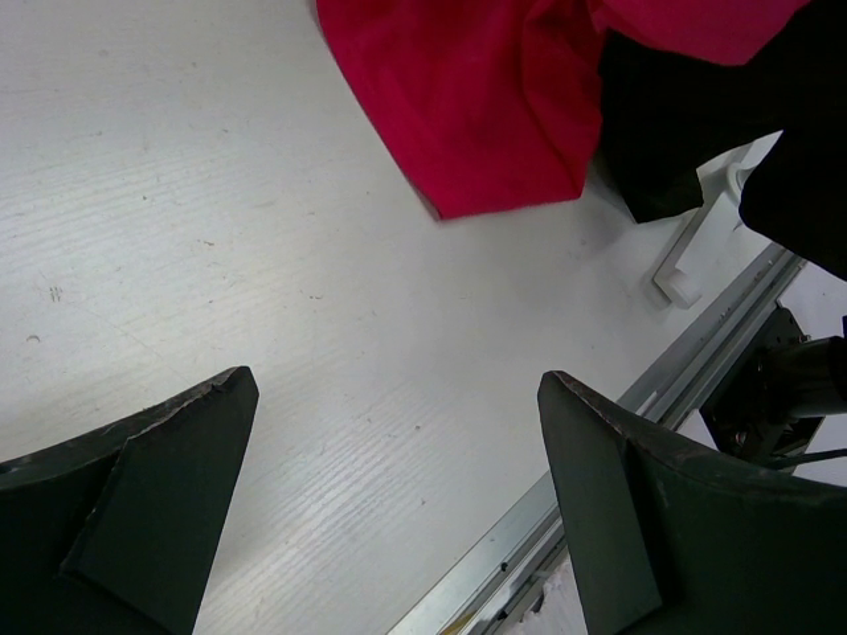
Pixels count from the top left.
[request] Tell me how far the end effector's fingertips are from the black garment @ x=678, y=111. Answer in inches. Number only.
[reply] 13.5
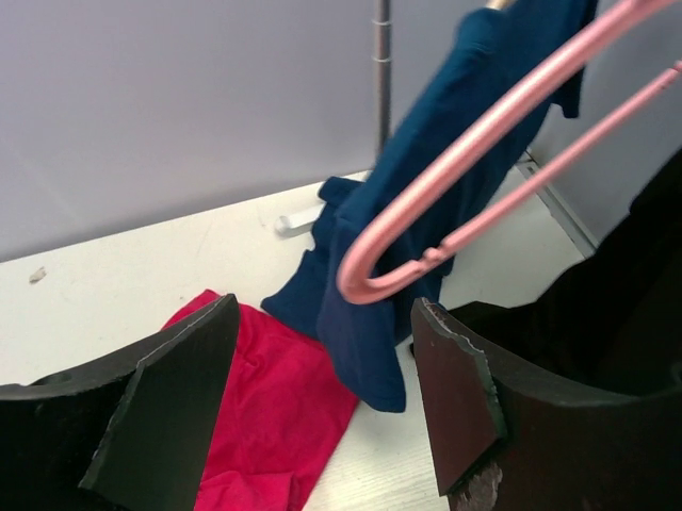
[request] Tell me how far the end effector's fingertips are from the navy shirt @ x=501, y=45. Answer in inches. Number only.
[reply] 8.4
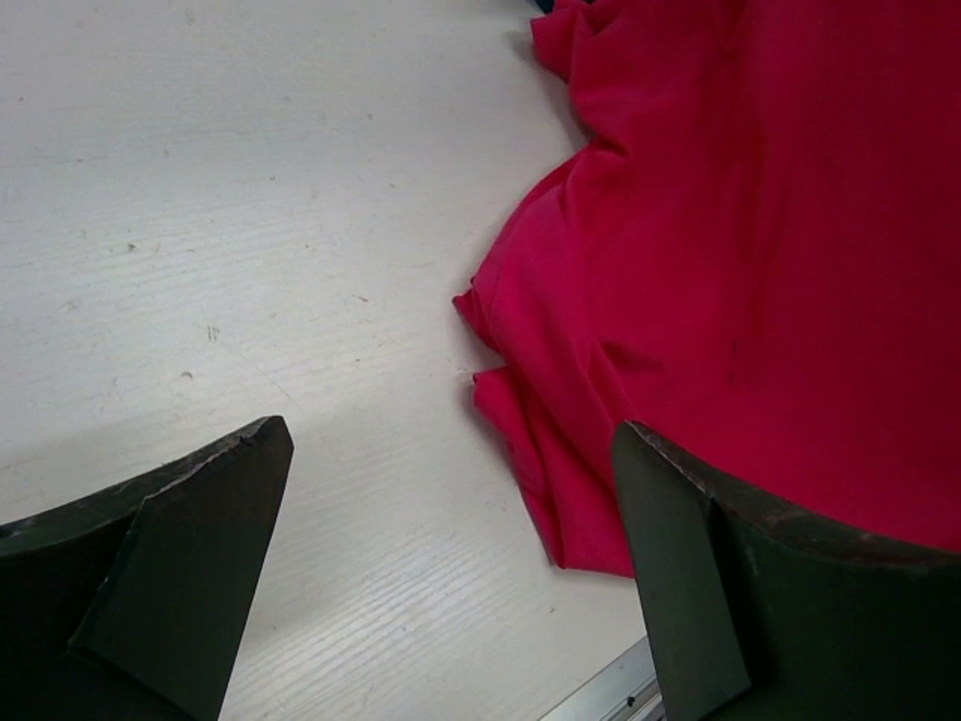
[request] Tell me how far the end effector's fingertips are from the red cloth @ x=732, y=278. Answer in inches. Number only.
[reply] 9.6
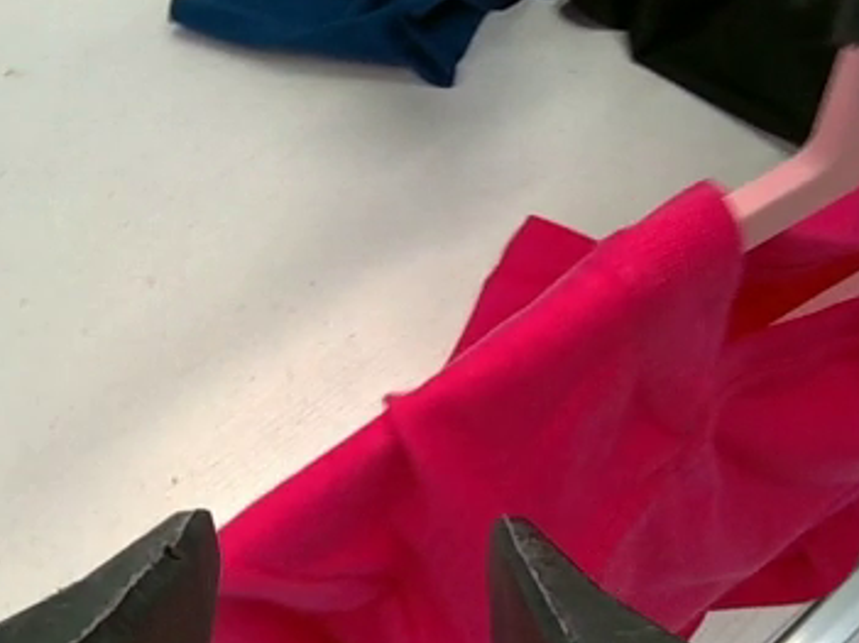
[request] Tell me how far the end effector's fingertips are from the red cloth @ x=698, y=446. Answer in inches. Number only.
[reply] 4.6
